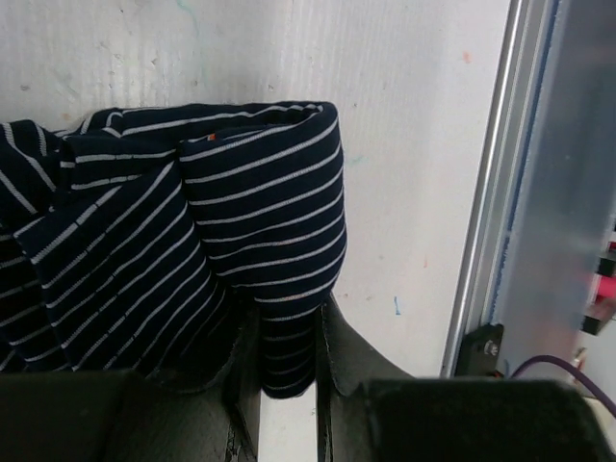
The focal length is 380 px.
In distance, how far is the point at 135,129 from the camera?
0.343 feet

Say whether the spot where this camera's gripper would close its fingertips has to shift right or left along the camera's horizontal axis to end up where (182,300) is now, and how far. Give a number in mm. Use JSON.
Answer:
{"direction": "left", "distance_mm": 31}

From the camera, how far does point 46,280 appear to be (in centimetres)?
8.6

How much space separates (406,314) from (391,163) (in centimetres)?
10.5

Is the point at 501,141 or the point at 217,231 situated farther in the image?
the point at 501,141

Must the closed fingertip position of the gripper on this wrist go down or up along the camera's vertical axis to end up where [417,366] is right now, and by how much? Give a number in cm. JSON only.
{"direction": "down", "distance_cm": 7.4}

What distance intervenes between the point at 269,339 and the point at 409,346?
0.169 meters

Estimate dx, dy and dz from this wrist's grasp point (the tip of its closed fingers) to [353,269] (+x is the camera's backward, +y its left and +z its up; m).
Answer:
(-0.050, -0.029, 0.006)

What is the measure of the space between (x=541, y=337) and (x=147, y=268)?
53.9cm

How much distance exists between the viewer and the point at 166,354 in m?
0.108

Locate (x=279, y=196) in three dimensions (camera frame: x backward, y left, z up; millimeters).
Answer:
(-108, 10, 11)

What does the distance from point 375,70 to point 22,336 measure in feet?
0.549

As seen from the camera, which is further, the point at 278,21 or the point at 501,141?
the point at 501,141

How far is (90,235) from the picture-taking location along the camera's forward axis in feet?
0.302

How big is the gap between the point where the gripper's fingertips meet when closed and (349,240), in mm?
55

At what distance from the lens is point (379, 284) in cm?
21.8

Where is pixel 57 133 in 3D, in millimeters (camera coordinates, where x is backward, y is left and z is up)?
(-97, 67, 26)

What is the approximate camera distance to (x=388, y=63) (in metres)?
0.181

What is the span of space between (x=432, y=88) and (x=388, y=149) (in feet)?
0.164

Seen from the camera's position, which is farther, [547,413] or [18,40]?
[18,40]

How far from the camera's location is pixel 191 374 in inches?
2.77

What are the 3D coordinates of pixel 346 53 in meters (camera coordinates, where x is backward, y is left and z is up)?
(-0.162, -0.014, 0.078)

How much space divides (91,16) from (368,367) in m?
0.112

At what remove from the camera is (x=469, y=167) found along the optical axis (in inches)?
10.42

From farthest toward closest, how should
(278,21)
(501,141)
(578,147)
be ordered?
(578,147), (501,141), (278,21)

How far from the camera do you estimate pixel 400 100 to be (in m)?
0.194

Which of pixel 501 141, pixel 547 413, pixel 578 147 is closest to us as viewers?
pixel 547 413
